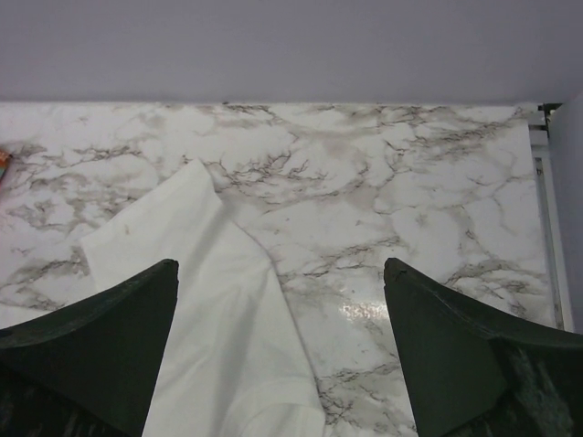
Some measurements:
Looking through the camera, point (229,196) is about 0.473m away.
The extra depth of point (16,122) over point (355,396) is 0.130m.
Measured point to point, point (16,122) and point (164,124) are 0.229m apart.
The distance from the camera to point (246,134) is 0.495m.
Point (333,281) lies at roughly 0.434m from the camera.
Measured from the camera, point (329,76) is 0.446m away.
The camera sees point (164,124) at a depth of 0.509m.
